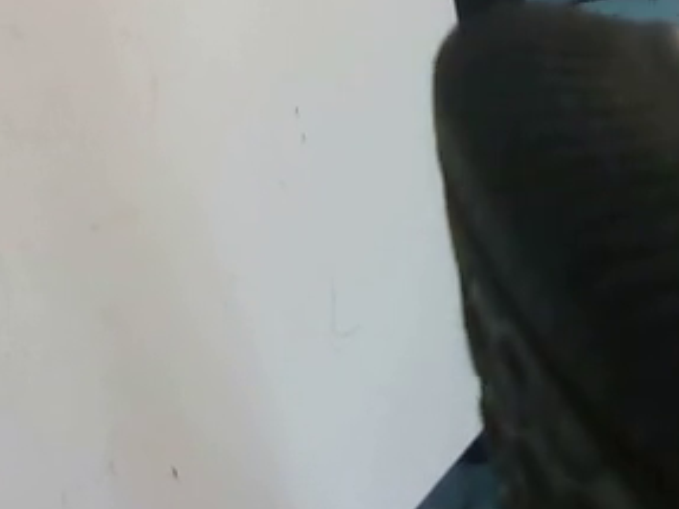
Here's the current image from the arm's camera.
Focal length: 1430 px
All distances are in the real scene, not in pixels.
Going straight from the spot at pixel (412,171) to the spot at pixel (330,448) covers 16.1 cm.
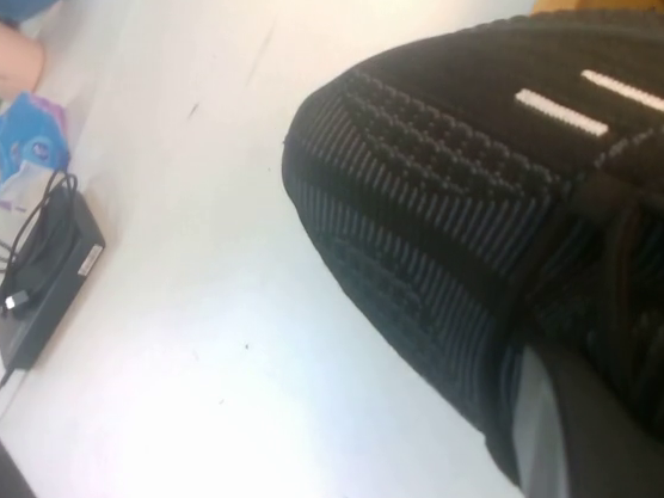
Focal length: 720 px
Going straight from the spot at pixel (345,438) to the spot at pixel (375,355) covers 5.9 cm.
